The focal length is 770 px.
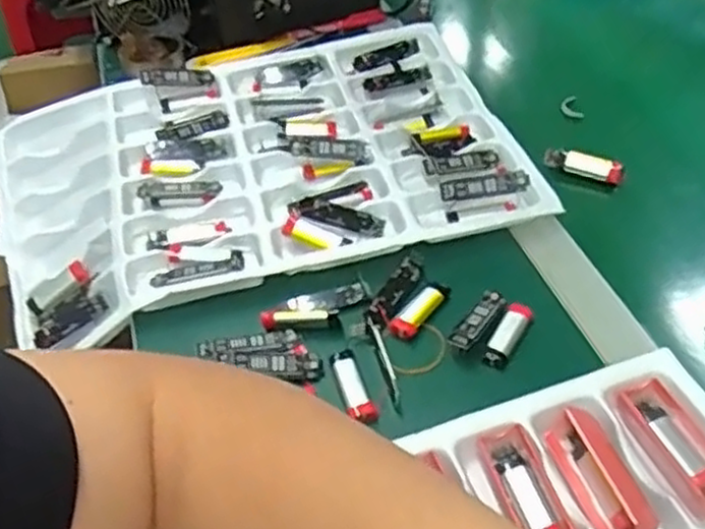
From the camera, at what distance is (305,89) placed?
774mm

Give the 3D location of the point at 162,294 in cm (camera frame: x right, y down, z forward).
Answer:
(-13.9, 2.2, 56.8)

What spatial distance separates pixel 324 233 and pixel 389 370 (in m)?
0.141

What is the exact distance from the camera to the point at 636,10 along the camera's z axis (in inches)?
48.29

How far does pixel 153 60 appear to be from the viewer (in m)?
0.810

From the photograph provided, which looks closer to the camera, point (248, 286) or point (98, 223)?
point (248, 286)

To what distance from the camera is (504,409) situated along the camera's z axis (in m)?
0.456

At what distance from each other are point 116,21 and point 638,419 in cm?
65.5

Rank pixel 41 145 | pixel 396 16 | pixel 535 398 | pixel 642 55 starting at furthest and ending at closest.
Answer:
pixel 642 55 > pixel 396 16 > pixel 41 145 > pixel 535 398

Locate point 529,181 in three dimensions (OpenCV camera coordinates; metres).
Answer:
(0.141, -0.066, 0.604)

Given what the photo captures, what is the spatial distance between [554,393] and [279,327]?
19.3 centimetres

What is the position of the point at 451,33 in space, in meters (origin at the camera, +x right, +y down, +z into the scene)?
(0.215, -0.503, 1.659)

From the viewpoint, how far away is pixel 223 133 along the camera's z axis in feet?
2.343

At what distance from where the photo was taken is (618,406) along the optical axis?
462 mm

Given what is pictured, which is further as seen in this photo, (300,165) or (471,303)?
(300,165)

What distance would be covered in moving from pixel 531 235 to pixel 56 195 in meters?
0.425

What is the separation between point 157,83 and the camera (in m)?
0.768

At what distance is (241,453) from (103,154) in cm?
48.5

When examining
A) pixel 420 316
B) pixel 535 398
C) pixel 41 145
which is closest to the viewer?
pixel 535 398

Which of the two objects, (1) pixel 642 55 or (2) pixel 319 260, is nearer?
(2) pixel 319 260

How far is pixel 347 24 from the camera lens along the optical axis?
0.892 metres

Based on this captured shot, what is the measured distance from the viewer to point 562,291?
0.555m

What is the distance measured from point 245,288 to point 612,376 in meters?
0.266
